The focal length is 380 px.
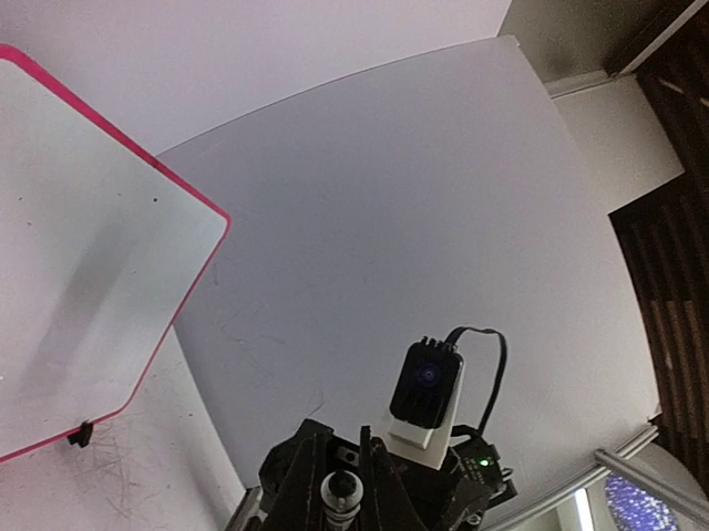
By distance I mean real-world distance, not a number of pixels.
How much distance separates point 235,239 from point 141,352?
393 mm

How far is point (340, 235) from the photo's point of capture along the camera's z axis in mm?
734

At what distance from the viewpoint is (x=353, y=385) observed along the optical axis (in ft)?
2.291

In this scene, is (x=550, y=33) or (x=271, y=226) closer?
(x=271, y=226)

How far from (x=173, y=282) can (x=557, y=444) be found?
0.810 metres

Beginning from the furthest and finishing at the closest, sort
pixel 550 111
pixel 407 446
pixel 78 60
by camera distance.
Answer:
pixel 550 111 > pixel 78 60 > pixel 407 446

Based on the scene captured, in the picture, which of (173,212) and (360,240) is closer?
(173,212)

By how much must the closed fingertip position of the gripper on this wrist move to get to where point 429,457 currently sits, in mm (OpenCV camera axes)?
(52, 73, 116)

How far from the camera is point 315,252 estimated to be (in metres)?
0.730

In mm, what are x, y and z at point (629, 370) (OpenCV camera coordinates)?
(668, 261, 685)

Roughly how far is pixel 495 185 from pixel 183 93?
0.648m

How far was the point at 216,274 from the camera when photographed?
0.728 metres

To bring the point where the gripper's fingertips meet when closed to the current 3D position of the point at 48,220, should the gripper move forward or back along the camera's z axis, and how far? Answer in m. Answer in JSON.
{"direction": "forward", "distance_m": 0.071}

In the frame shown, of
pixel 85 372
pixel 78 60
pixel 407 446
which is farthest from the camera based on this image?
pixel 78 60

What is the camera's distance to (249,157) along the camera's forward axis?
0.757m

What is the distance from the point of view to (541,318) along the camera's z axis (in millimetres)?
706

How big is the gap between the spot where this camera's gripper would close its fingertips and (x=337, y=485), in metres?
0.021

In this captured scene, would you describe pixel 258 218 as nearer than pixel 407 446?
No

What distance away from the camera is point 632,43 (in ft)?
3.821

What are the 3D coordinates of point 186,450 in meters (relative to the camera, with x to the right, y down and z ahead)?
(-0.256, 0.311, 0.521)

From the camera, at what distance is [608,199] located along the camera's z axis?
1.300m

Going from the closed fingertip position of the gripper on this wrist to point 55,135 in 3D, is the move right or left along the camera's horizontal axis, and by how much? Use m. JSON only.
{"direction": "left", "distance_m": 0.142}

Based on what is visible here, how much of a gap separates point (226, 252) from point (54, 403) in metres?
0.510

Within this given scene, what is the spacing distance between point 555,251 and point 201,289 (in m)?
0.744

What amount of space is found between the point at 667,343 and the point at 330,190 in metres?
2.357

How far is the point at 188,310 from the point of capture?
71.8cm

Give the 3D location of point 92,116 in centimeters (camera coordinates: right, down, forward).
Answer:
(-13.1, -7.4, 15.7)
